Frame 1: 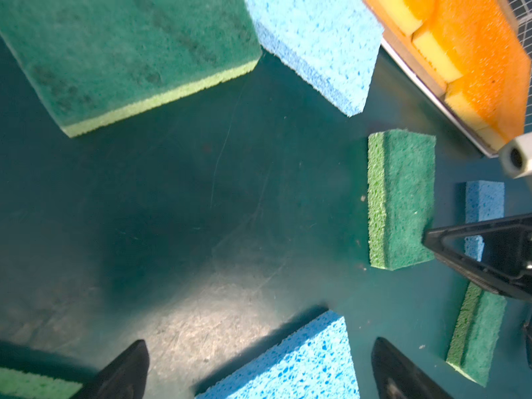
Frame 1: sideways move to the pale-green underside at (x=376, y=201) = Right 0.103 m.
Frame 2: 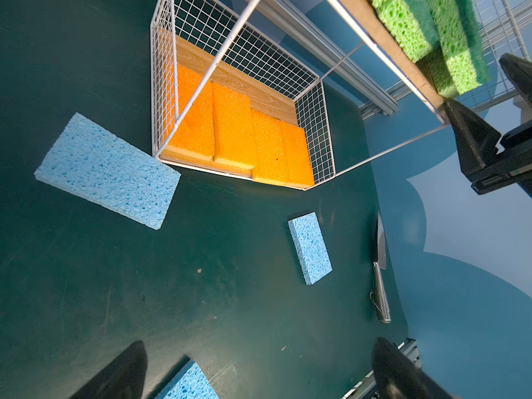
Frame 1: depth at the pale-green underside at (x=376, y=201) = 0.199 m.
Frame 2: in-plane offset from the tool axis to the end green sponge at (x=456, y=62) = Right 0.162 m, up 0.109 m.
